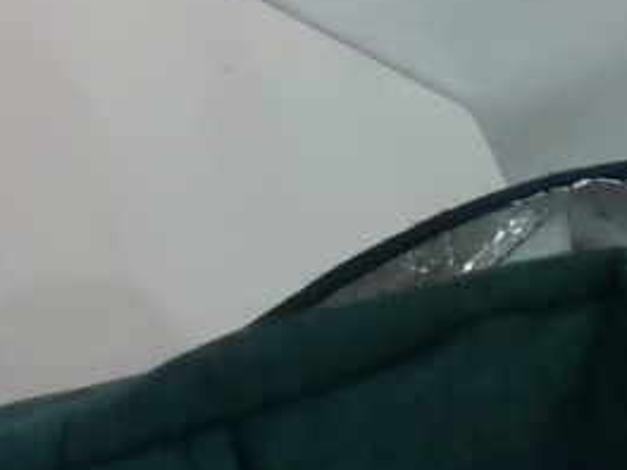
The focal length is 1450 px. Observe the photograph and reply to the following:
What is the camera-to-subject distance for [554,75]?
0.83 m

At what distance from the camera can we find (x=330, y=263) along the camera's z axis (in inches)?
22.41

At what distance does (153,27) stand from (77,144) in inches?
3.97

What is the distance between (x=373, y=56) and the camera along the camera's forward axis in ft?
2.39

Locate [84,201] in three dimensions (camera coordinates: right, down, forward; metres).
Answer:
(-0.065, -0.009, 0.432)

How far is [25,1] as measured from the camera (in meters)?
0.46

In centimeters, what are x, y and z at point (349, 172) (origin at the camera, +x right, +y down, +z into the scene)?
(1.6, -2.7, 63.7)

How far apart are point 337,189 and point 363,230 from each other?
2.1 centimetres

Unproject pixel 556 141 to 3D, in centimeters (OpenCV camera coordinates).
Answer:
(15.9, -6.2, 94.8)

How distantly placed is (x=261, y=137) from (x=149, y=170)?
10.0 cm

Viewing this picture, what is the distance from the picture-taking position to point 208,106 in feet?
1.77

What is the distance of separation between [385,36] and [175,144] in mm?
232

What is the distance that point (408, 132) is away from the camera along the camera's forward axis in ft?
2.43

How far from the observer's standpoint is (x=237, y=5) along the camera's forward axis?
0.61 metres

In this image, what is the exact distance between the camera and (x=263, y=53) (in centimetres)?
61.1

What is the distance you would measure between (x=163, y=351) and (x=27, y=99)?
8.2 cm

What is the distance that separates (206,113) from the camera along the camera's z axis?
53.7 centimetres

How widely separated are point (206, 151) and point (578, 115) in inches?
17.65
